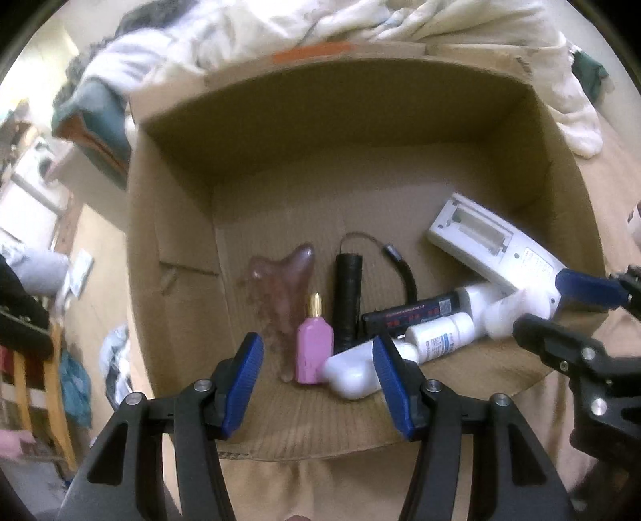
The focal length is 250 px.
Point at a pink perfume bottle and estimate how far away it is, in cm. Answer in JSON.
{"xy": [315, 348], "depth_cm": 15.6}
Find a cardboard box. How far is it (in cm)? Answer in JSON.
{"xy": [275, 154], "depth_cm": 17.7}
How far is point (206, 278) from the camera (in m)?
0.168
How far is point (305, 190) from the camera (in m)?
0.193
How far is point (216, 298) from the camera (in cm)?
17.8
